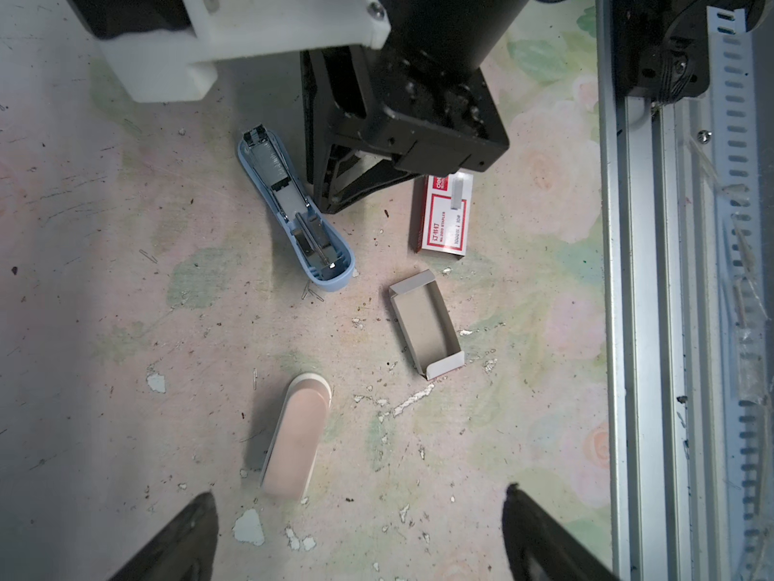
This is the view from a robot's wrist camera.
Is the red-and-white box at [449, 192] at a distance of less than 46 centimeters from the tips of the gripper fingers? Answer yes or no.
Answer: Yes.
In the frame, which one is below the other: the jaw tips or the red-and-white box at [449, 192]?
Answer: The jaw tips.
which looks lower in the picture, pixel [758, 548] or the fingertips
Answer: Pixel [758, 548].
